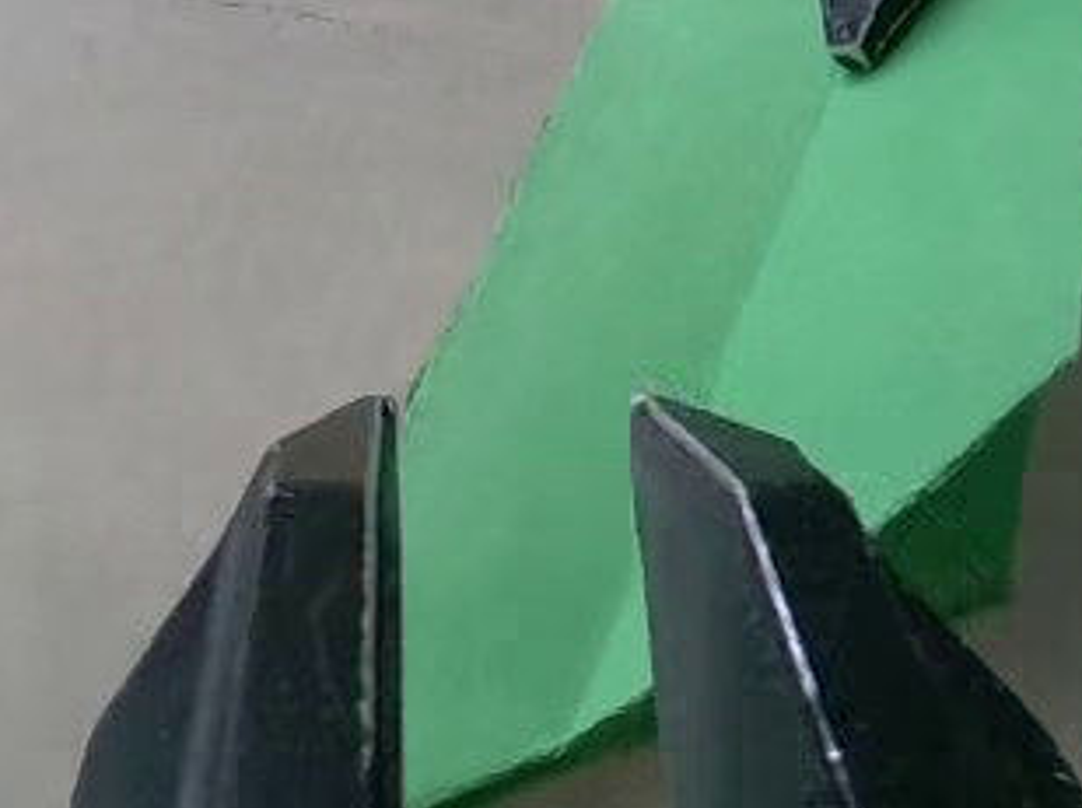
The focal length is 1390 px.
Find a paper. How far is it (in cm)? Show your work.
Location: (814, 253)
Endpoints: (481, 276), (1077, 333)
Size in pixels = √((1077 - 481)² + (333 - 276)²) = 599 px
Physical size ≈ 7.0 cm
Depth = focal length · physical size / size in pixels = 1390 · 7.0 / 599 = 16.2 cm
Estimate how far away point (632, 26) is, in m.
0.202
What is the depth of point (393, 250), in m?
0.176
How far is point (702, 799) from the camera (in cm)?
8.0
